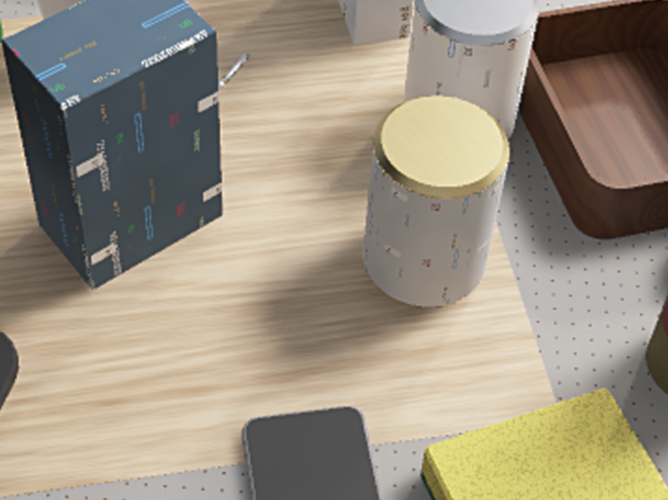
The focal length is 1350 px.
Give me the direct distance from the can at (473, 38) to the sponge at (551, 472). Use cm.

25.3 centimeters

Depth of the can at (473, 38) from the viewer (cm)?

78.5 centimeters

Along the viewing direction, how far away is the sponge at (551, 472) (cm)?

70.6 centimeters

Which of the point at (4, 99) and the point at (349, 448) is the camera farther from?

the point at (4, 99)

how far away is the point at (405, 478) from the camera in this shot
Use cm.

73.3 centimeters

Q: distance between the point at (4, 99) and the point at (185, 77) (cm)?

22.0 centimeters

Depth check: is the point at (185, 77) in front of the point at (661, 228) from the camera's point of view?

yep

